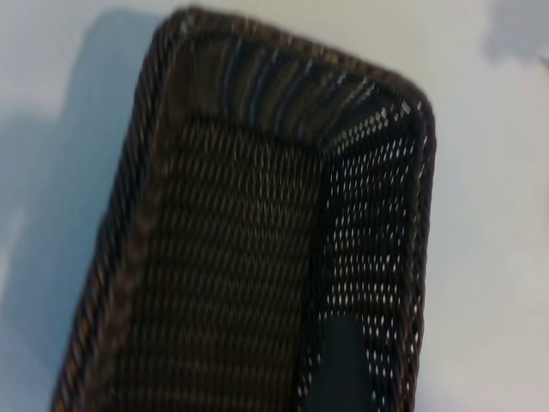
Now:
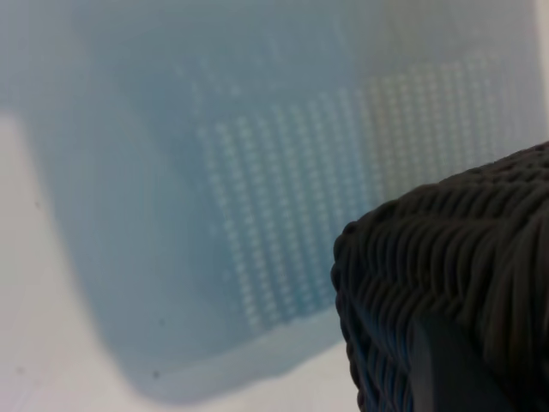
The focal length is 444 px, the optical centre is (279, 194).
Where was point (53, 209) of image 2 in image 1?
out of view
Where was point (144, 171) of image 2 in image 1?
[52, 171]
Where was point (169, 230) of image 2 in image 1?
[76, 211]
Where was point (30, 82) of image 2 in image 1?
out of view
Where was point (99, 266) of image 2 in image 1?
[23, 238]
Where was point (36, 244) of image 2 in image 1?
out of view
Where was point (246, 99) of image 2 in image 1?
[128, 116]
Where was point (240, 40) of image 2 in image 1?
[117, 79]
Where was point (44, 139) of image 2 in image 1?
out of view
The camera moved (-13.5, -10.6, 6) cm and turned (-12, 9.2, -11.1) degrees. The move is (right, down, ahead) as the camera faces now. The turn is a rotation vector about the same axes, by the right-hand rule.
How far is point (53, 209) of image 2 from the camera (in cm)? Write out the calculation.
In image 1: out of view, so can't triangulate
Depth ≈ 20.5 cm
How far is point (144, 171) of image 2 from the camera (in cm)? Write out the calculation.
In image 1: (52, 171)
Lens distortion: small
Corrected for the turn = (52, 171) rotated by (12, -9.2, 11.1) degrees = (-40, 9)
Shift in x = -40 - 144 = -184 px
Pixels from centre = -40 - 279 = -319 px
Depth = (focal length * move right - pixels from centre * move ahead) / shift = (444 * (-13.5) - (-319) * 6) / (-184) = (-5994 - (-1914)) / (-184) = -4080 / (-184) = 22.2 cm
